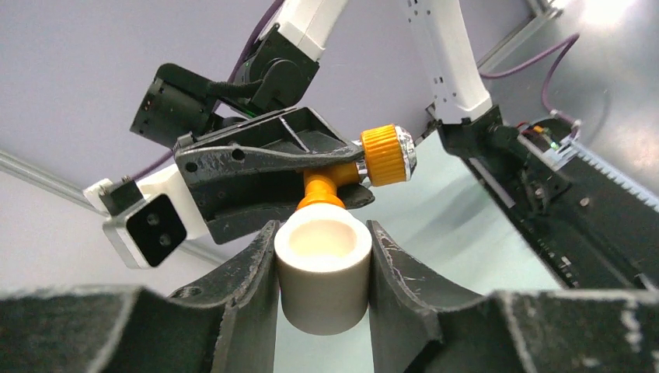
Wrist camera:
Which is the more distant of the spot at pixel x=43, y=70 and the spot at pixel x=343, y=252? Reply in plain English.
Farther: the spot at pixel x=43, y=70
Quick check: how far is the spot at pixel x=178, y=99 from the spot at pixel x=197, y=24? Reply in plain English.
Roughly 46.9cm.
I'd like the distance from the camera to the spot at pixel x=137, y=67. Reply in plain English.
It's about 69.0cm away.
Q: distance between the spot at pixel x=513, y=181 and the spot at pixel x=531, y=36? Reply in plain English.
I get 36.4cm.
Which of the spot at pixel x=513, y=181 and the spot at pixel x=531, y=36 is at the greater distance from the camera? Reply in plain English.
The spot at pixel x=531, y=36, I'd say.
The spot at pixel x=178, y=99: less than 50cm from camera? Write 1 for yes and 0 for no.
1
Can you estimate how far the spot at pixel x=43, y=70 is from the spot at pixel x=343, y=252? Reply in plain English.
Estimated: 85.5cm.
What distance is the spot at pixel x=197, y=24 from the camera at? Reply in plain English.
Around 65.7cm.
